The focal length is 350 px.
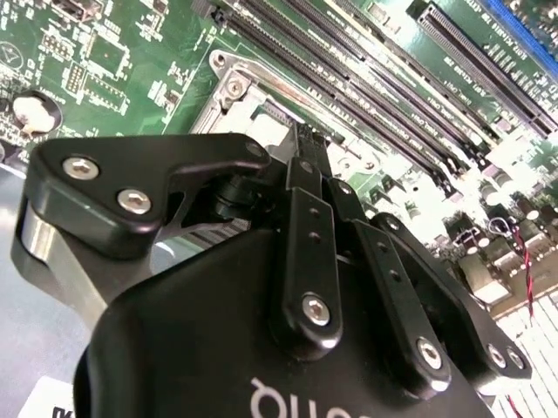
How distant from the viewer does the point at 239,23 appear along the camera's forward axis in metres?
0.15

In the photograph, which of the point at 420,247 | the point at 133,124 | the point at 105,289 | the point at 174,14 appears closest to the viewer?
the point at 105,289

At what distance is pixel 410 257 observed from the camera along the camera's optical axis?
0.11 meters

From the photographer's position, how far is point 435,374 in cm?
6.8

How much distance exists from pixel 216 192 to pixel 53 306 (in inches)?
4.59

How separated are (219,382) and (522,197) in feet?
0.69

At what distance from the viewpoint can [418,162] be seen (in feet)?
0.61

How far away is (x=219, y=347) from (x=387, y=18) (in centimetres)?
14.8

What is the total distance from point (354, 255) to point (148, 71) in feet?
0.44

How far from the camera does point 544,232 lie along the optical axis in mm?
198

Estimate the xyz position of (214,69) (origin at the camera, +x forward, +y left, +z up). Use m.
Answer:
(0.163, 0.030, 0.066)

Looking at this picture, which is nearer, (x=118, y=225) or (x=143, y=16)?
(x=118, y=225)

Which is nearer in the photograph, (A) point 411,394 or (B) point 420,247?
(A) point 411,394

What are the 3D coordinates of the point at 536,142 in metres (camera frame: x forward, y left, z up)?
(0.178, -0.135, 0.034)

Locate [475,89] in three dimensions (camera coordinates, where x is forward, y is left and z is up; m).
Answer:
(0.163, -0.094, 0.057)

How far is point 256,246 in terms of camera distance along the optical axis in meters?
0.09

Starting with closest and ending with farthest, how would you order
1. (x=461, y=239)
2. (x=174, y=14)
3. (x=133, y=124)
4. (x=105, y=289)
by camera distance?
(x=105, y=289) → (x=174, y=14) → (x=133, y=124) → (x=461, y=239)

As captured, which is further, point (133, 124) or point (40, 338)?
point (133, 124)

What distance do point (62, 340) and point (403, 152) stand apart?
0.627 ft

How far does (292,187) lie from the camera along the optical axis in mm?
104

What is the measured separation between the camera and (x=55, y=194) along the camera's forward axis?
68 millimetres

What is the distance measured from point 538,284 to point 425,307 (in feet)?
0.45

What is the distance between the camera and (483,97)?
6.49 inches
